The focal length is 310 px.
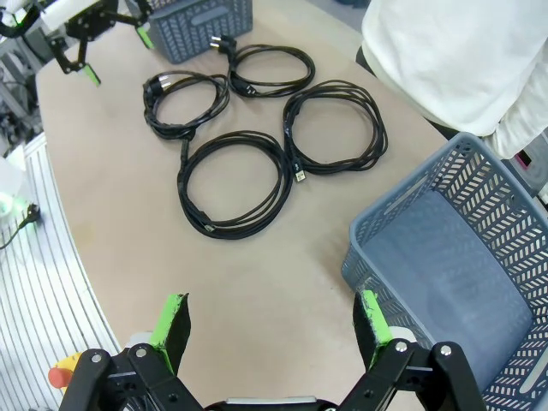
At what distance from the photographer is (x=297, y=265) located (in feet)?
1.293

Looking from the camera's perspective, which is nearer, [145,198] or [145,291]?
[145,291]

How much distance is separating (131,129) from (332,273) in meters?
0.414

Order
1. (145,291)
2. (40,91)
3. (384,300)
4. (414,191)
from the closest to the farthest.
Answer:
1. (384,300)
2. (414,191)
3. (145,291)
4. (40,91)

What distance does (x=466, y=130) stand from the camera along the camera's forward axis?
0.453 m

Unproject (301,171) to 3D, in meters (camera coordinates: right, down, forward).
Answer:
(0.039, -0.058, 0.430)

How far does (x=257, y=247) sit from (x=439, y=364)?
0.334 m

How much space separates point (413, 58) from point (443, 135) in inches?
5.60

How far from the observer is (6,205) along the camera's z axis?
0.582 m

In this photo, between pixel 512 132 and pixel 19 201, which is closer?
pixel 512 132

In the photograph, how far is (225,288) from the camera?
385 mm

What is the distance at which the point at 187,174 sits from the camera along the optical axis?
44.5cm

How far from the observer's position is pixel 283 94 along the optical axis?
510 millimetres

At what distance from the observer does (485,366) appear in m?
0.316

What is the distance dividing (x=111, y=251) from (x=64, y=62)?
0.279m

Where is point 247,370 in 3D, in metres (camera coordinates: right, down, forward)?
(-0.033, 0.191, 0.343)

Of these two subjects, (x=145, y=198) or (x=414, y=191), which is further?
(x=145, y=198)

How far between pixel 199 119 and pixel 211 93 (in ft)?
0.280

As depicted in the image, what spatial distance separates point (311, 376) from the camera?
1.105ft

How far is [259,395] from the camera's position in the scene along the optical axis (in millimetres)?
329

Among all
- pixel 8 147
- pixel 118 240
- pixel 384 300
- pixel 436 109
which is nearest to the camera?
pixel 384 300

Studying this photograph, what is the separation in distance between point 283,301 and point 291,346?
57 mm

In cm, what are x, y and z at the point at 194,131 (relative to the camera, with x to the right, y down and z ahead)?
(-12.7, -13.1, 47.5)
